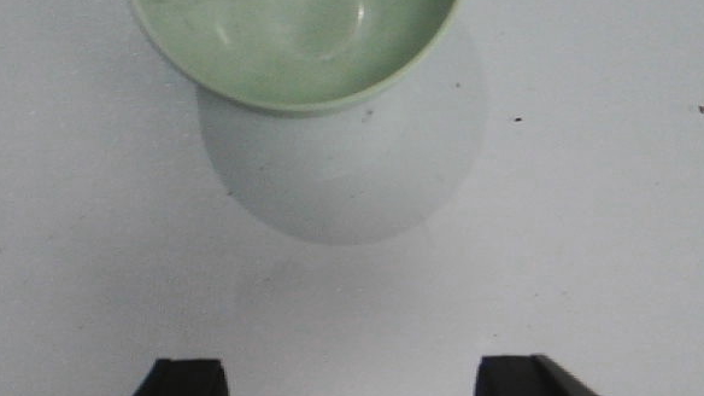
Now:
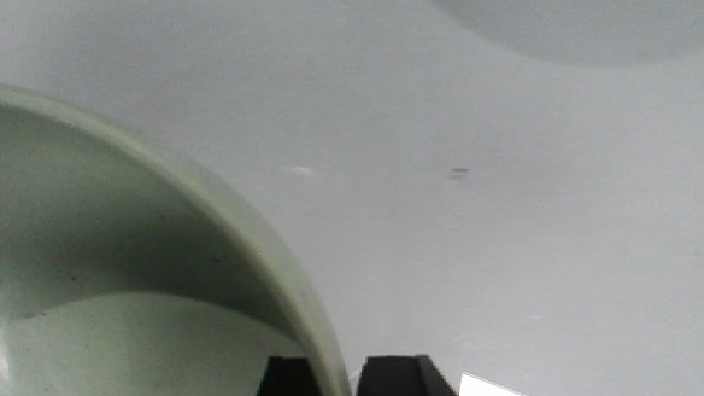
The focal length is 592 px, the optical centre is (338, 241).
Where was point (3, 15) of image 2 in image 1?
out of view
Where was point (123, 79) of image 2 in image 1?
out of view
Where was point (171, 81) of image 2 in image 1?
out of view
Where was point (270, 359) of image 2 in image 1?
on the gripper
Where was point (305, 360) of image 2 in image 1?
on the gripper
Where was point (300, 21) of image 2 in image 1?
out of view
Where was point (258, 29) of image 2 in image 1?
out of view
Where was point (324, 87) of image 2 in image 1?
out of view
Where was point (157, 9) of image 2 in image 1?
out of view
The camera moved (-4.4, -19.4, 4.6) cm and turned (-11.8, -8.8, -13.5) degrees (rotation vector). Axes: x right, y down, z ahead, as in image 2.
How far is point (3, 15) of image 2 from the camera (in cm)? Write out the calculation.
Same point in image 1: out of view, so can't triangulate
Depth ≈ 23.2 cm
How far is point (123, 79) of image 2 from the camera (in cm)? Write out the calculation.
Same point in image 1: out of view, so can't triangulate
Depth ≈ 22.8 cm
